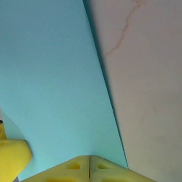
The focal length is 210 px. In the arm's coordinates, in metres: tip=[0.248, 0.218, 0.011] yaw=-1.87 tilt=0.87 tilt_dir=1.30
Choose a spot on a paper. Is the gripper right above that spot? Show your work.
Paper: at (40, 70)
Spot straight below the gripper: (94, 163)
Offset right in the image ≈ -0.033 m
Offset up in the image ≈ 0.037 m
Image right, in the arm's axes = (cos(yaw), sin(yaw)) = (cos(-1.87), sin(-1.87)) = (-0.295, -0.956)
Image up, in the arm's axes = (-sin(yaw), cos(yaw)) = (0.956, -0.295)
Move = offset right × image right + offset up × image up = -0.033 × (-0.295, -0.956) + 0.037 × (0.956, -0.295) = (0.045, 0.021) m
Goal = tip + move = (0.248, 0.218) + (0.045, 0.021) = (0.293, 0.239) m
Distance to move = √(0.045² + 0.021²) = 0.050 m
Lined up (within 0.02 m)? 0.050 ≥ 0.02, so no
